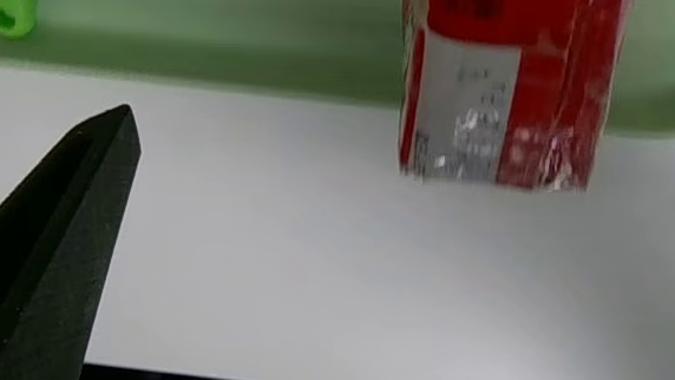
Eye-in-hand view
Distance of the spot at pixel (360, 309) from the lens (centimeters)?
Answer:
The camera is 26.8cm from the spot at pixel (360, 309).
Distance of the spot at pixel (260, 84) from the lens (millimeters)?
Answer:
It's 200mm away.
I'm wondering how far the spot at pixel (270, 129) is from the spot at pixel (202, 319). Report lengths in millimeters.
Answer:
approx 89mm
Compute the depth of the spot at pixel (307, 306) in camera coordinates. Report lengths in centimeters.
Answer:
Looks like 27.0cm.
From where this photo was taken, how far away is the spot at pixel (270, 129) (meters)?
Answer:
0.226m or so.
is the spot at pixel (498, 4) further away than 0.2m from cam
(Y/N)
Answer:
N
